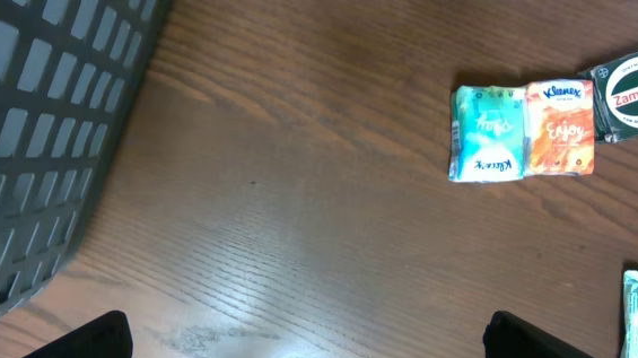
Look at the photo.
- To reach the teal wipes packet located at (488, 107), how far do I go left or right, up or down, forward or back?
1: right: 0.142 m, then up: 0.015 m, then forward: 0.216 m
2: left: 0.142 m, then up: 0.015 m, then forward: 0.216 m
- 1
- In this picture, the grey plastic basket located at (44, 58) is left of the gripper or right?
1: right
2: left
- 2
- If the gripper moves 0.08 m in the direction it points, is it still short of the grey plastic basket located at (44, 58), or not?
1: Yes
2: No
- 1
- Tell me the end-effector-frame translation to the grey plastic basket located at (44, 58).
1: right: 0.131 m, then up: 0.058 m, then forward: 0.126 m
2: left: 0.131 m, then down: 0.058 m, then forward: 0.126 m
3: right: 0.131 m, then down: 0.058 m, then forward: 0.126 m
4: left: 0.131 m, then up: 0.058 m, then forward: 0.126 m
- 4
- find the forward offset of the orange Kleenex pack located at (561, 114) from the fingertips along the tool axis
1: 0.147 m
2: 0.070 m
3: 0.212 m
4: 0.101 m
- 3
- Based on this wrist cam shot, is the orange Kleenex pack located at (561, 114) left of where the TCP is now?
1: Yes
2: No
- 2
